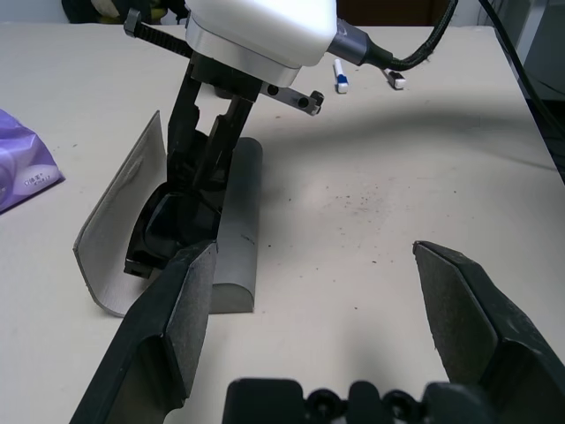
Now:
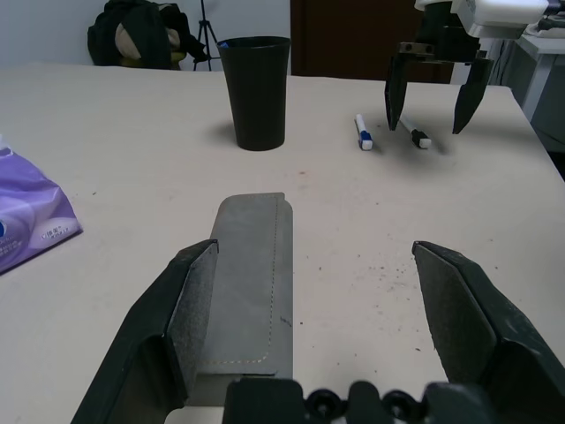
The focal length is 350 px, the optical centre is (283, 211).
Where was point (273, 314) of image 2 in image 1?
[240, 235]
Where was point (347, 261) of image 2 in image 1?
[316, 193]
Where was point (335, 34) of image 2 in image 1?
out of view
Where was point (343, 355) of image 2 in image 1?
[307, 270]
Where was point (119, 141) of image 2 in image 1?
[98, 96]
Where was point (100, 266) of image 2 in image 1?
[83, 208]
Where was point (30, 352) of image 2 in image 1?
[22, 282]
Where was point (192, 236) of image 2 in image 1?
hidden
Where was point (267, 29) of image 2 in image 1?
out of view
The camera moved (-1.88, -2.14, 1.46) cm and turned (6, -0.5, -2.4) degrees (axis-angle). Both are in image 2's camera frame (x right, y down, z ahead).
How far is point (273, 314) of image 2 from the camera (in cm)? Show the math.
Match in image 1: (240, 235)
Lens distortion: small
Corrected for the turn = (240, 235) rotated by (-6, 0.5, 2.4) degrees = (241, 270)
Parallax in y = 270 − 314 = -44 px
Pixels from centre = 270 − 211 = 59 px
Depth = (focal length × move down − pixels from centre × move ahead) / parallax = (350 × (-2.14) − 59 × 1.46) / (-44) = (-749 − 86.14) / (-44) = -835.14 / (-44) = 19.0 cm
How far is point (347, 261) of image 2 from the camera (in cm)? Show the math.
Match in image 1: (316, 193)
Lens distortion: small
Corrected for the turn = (316, 193) rotated by (-6, 0.5, 2.4) degrees = (319, 231)
Parallax in y = 231 − 261 = -30 px
Pixels from centre = 231 − 211 = 20 px
Depth = (focal length × move down − pixels from centre × move ahead) / parallax = (350 × (-2.14) − 20 × 1.46) / (-30) = (-749 − 29.2) / (-30) = -778.2 / (-30) = 25.9 cm
